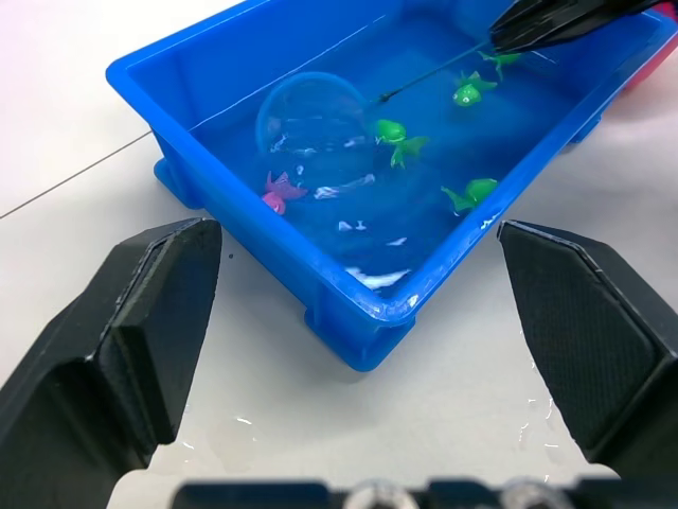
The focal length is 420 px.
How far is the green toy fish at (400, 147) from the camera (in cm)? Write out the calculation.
Physical size ≈ 2.8 cm
Endpoints: (377, 136), (416, 156)
Size in the image = sqrt((416 - 377)^2 + (156 - 136)^2) = 44 px
Depth = focal length * physical size / size in the image = 420 * 2.8 / 44 = 26.7 cm
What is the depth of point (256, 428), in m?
0.20
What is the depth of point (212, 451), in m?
0.20
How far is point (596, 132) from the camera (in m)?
0.31
